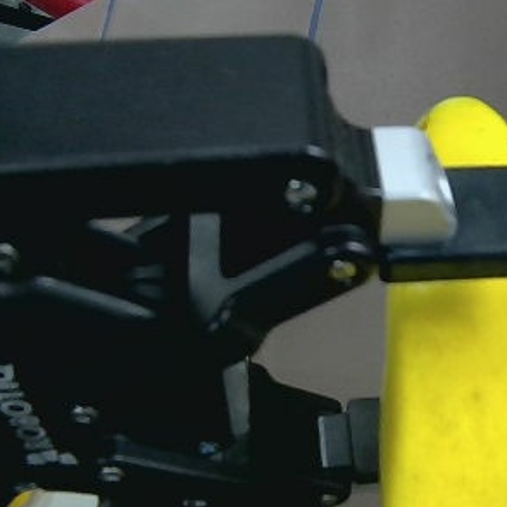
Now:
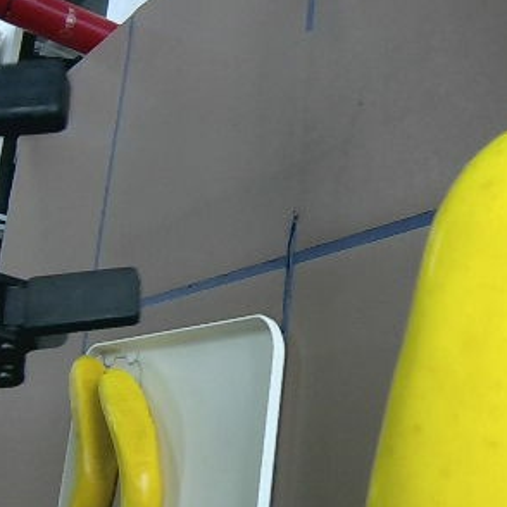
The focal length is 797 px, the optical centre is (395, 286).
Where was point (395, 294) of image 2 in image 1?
[372, 324]
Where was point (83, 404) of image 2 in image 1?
hidden
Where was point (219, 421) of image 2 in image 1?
hidden
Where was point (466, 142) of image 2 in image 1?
hidden
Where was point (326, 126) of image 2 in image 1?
hidden
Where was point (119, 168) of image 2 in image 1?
hidden
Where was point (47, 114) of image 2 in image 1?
moved
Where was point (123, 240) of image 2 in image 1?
hidden
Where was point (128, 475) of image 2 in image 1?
hidden
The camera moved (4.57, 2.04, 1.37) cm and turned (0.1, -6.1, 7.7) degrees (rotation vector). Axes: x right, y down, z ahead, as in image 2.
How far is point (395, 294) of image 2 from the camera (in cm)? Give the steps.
In image 1: (372, 324)
Lens distortion: small
With the camera's turn undone = (372, 324) rotated by (-0.1, 6.1, -7.7) degrees = (462, 323)
Shift in x = 462 - 395 = 67 px
Pixels from centre = 462 - 395 = 67 px
Depth = (focal length × move right - pixels from centre × move ahead) / shift = (797 × 4.57 - 67 × 1.37) / 67 = (3642.29 - 91.79) / 67 = 3550.5 / 67 = 53.0 cm
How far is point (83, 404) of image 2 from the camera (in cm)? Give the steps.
In image 1: hidden, so can't triangulate
Depth by eye ≈ 79.8 cm
